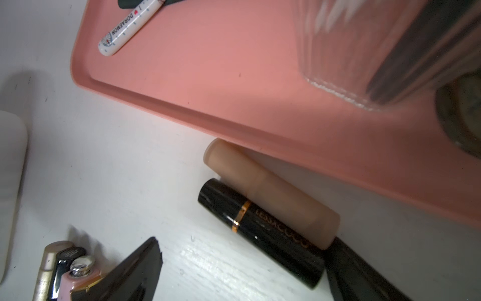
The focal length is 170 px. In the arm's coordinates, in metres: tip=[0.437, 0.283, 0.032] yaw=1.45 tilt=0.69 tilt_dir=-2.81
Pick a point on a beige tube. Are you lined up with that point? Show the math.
Beige tube: pixel (294, 208)
Spot straight below the gripper: (242, 244)
Gap right in the picture ≈ 0.028 m
Gap up in the picture ≈ 0.019 m
Picture right, in the arm's axes = (cos(yaw), sin(yaw)) = (cos(1.45), sin(1.45)) = (0.121, 0.993)
Picture up, in the arm's axes = (-sin(yaw), cos(yaw)) = (-0.993, 0.121)
Move = gap right × picture right + gap up × picture up = 0.028 × (0.121, 0.993) + 0.019 × (-0.993, 0.121) = (-0.015, 0.030) m
New position = tip + move = (0.437, 0.283) + (-0.015, 0.030) = (0.422, 0.313) m
Distance to move = √((-0.015)² + 0.030²) = 0.034 m
Lined up (within 0.02 m)? 0.034 ≥ 0.02, so no
